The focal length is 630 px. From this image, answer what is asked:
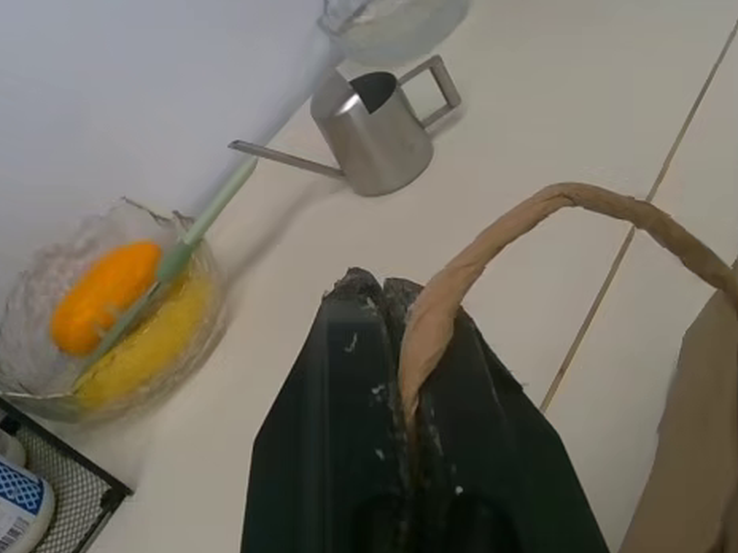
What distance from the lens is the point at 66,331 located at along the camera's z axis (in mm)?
478

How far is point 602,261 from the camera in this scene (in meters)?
0.357

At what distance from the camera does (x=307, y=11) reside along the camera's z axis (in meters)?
0.692

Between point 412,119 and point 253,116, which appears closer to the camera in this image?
point 412,119

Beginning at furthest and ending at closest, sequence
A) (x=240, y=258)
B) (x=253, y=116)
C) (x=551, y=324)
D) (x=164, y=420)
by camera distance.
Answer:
(x=253, y=116) → (x=240, y=258) → (x=164, y=420) → (x=551, y=324)

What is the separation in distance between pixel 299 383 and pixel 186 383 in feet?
1.362

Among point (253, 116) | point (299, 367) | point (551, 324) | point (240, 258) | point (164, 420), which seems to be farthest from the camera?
point (253, 116)

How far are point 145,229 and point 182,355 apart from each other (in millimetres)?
138

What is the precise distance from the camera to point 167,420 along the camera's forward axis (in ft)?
1.436

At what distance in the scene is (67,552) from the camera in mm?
389

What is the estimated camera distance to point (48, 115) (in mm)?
514

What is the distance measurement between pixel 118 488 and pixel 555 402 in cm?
27.7

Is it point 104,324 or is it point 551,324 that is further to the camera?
point 104,324

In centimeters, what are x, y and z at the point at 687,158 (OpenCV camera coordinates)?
(19.0, -7.1, 37.9)

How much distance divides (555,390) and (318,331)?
0.268 meters

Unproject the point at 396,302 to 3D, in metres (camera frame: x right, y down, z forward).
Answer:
(0.003, 0.003, 0.077)

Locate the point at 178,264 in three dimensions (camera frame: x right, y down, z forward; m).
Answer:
(-0.139, -0.009, 0.447)

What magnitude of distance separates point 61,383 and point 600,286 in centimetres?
39.7

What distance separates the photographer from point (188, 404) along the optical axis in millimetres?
439

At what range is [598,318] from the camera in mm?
333

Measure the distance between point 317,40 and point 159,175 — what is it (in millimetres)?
253

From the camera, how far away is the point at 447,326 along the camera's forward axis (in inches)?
2.80
